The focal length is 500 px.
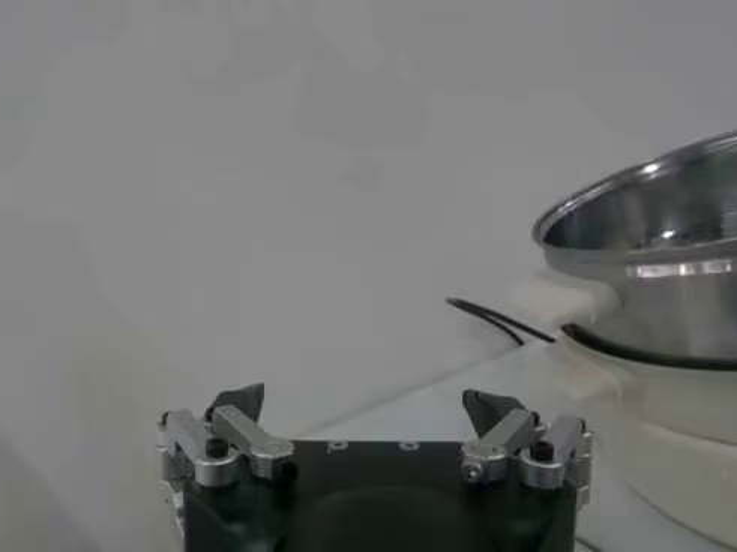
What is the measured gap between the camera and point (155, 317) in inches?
23.67

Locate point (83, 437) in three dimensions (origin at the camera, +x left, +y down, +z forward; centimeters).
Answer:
(36.7, 20.7, 60.9)

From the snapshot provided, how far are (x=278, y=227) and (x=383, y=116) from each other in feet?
0.622

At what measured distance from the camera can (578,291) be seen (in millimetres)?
328

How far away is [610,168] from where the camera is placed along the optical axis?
27.18 inches

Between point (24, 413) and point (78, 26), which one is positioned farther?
point (24, 413)

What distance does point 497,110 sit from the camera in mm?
643

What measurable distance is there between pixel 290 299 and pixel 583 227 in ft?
1.153

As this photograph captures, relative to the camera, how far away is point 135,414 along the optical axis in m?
0.617

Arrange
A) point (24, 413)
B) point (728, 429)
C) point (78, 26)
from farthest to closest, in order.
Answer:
1. point (24, 413)
2. point (78, 26)
3. point (728, 429)

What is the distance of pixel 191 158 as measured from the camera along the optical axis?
0.577m

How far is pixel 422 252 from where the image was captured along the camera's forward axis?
2.163 feet

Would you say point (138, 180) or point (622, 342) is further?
point (138, 180)

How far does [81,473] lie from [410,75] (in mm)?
659

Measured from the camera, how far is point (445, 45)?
2.015 ft

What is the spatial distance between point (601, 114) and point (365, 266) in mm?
373

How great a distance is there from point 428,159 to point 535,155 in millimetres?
146

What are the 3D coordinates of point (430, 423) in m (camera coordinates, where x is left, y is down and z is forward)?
(-0.077, 0.188, 0.631)

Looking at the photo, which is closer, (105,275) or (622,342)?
(622,342)

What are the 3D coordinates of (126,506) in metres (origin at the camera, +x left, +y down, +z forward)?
(0.325, 0.309, 0.638)

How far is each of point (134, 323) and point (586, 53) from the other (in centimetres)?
67.0

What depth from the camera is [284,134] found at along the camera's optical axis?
59.4 centimetres

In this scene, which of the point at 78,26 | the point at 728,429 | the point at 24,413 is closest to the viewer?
the point at 728,429
